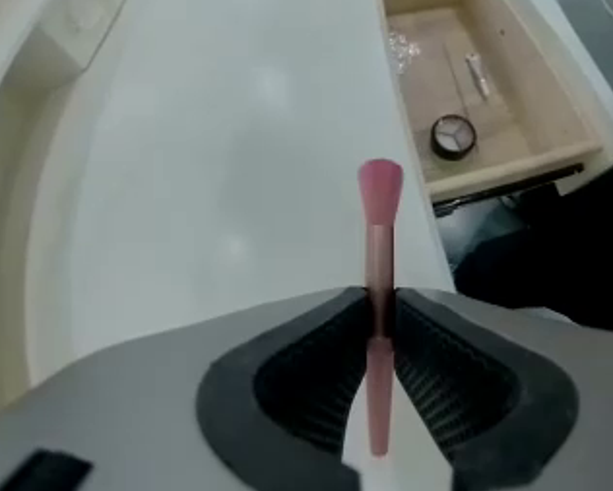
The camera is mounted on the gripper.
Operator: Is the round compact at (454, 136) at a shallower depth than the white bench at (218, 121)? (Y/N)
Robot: N.
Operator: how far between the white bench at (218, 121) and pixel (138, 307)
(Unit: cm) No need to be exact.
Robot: Roughly 13 centimetres.
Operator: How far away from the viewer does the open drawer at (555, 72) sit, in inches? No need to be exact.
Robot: Estimated at 7 inches.
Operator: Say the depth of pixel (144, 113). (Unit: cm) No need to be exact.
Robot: Maybe 22 centimetres.
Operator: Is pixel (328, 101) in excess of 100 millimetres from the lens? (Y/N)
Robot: Y.
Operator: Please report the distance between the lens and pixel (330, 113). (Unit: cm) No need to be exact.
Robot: Maybe 17 centimetres.
